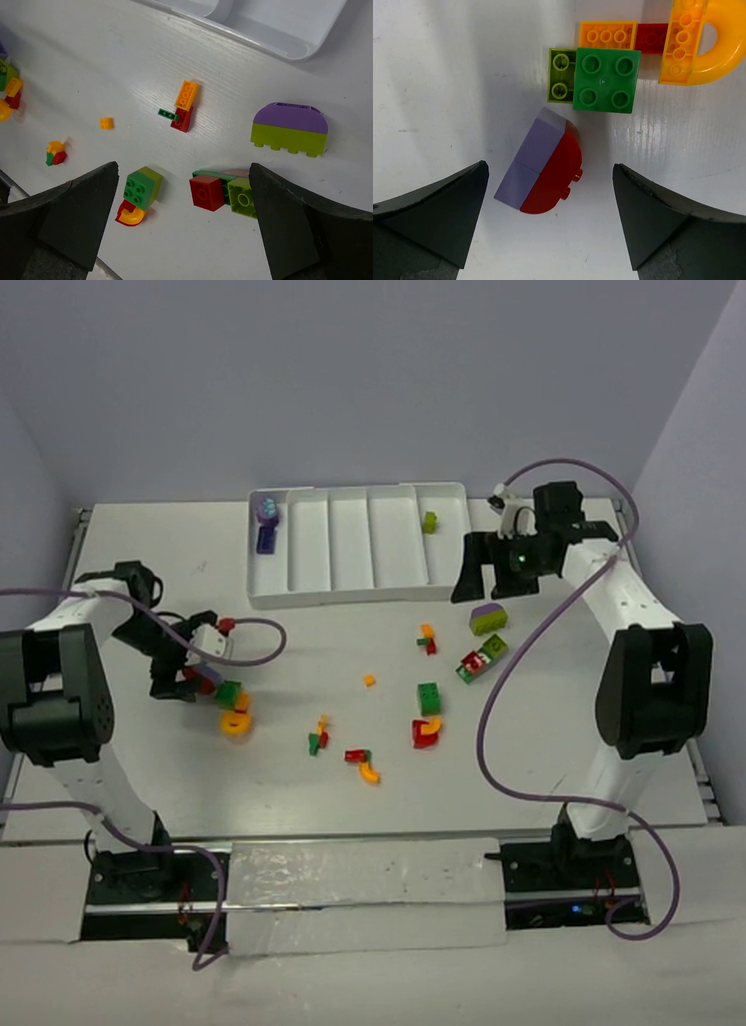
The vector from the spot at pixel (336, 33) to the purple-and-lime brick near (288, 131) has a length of 10 cm.
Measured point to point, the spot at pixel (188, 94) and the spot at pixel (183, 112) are 2 cm apart.
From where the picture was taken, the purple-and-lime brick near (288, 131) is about 21 cm away.
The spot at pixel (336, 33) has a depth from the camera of 20 cm.
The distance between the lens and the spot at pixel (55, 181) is 43 cm.
